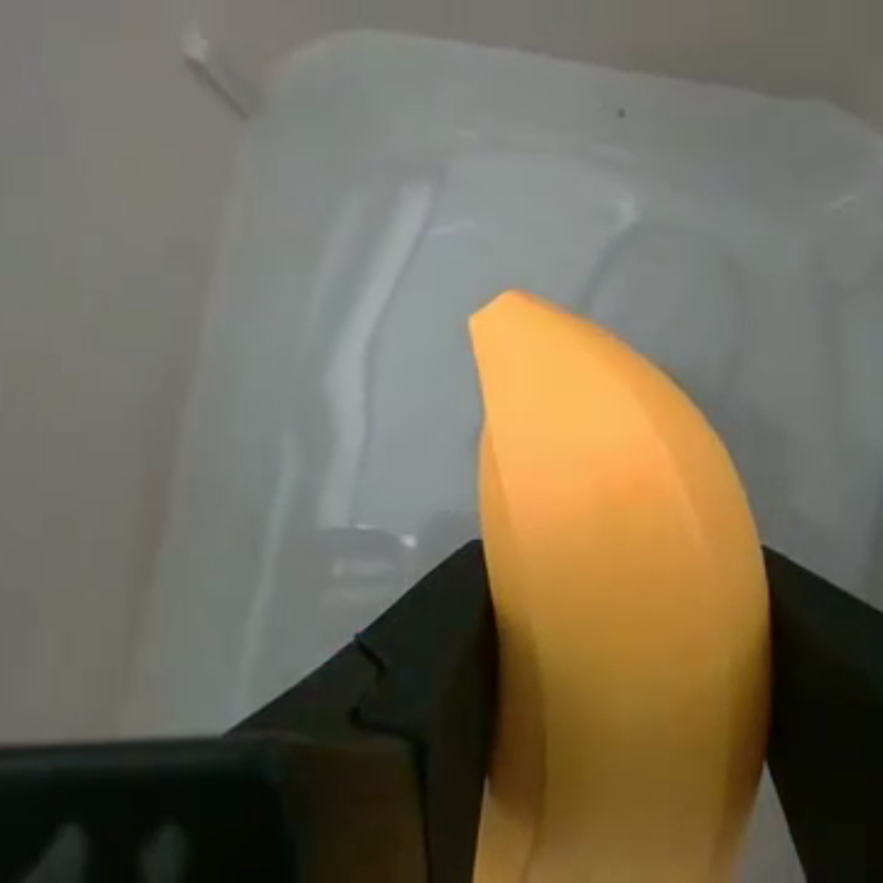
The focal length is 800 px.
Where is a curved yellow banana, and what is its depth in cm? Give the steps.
Pixel: (611, 531)
Edge pixels: (489, 588), (766, 586)
Size in the image = √((766 − 489)² + (588 − 586)²) = 277 px
Actual size ≈ 3.1 cm
Depth = focal length × actual size ÷ size in the image = 800 × 3.1 ÷ 277 = 9.0 cm
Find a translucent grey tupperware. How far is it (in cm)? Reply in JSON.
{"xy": [320, 369], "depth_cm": 13.7}
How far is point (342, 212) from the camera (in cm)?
13.7
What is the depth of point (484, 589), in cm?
8.9
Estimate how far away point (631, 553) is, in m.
0.086
